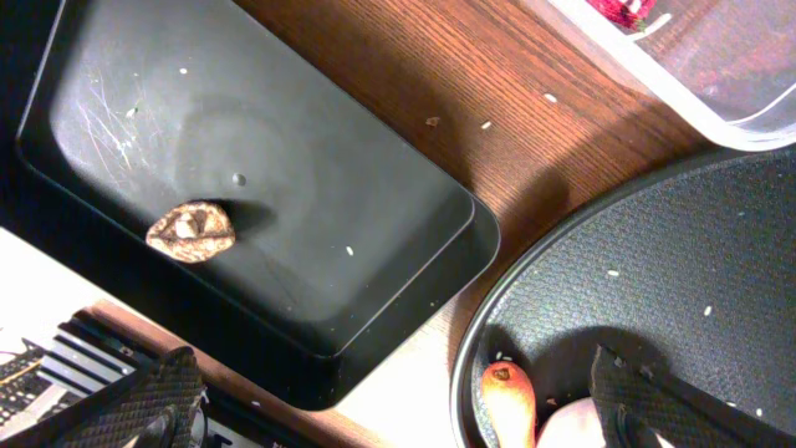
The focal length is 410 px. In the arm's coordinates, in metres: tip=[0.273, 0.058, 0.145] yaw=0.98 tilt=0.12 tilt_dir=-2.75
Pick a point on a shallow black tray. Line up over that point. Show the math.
Shallow black tray: pixel (180, 103)
Spot straight below the gripper: (423, 183)
Offset right in the image ≈ -0.139 m
Offset up in the image ≈ 0.043 m
Image right, in the arm's axes = (cos(yaw), sin(yaw)) = (cos(0.98), sin(0.98)) = (0.557, 0.830)
Image up, in the arm's axes = (-sin(yaw), cos(yaw)) = (-0.830, 0.557)
Move = offset right × image right + offset up × image up = -0.139 × (0.557, 0.830) + 0.043 × (-0.830, 0.557) = (-0.113, -0.091) m
Target = tip + move = (0.273, 0.058) + (-0.113, -0.091) = (0.160, -0.033) m
Length of the move = √((-0.113)² + (-0.091)²) = 0.145 m
Lined up already (within 0.02 m)? 0.145 ≥ 0.02, so no
